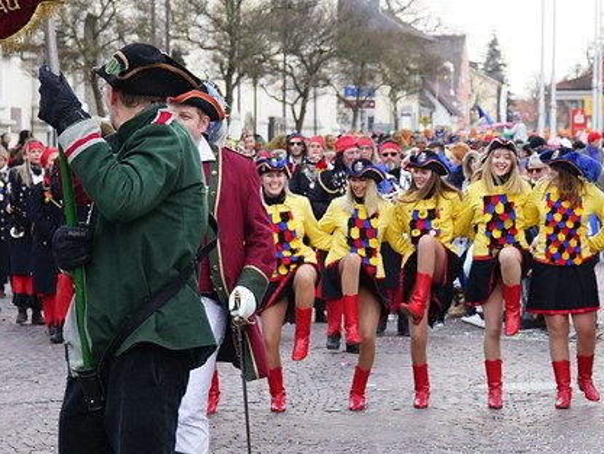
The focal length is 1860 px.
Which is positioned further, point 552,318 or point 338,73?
point 338,73

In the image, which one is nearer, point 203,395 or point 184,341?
point 184,341

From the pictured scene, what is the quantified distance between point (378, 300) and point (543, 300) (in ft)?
3.97

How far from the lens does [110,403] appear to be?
19.2 ft

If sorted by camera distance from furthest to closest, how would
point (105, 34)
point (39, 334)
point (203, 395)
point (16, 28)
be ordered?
point (105, 34)
point (39, 334)
point (16, 28)
point (203, 395)

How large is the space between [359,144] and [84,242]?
14481 mm

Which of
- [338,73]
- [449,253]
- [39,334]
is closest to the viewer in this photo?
[449,253]

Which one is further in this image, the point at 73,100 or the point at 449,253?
the point at 449,253

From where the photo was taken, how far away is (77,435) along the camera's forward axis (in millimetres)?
5955

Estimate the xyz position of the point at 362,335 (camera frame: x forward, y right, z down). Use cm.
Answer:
(1317, 43, 77)

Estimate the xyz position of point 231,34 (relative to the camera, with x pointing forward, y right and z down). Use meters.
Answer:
(47.97, -1.82, -4.95)

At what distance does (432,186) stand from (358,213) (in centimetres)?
60

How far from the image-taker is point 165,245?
5.84m

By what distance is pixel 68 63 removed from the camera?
39.3 metres

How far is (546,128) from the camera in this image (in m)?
78.4

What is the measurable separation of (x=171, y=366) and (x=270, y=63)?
4458 cm

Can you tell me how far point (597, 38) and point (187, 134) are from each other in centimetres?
6902

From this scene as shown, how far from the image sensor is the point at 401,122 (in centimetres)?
7384

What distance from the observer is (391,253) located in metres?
13.9

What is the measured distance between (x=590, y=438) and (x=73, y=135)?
6632mm

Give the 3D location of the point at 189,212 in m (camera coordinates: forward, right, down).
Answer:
(5.89, -0.36, -0.05)

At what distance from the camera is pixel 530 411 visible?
12.9 metres

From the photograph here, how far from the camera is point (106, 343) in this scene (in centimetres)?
580
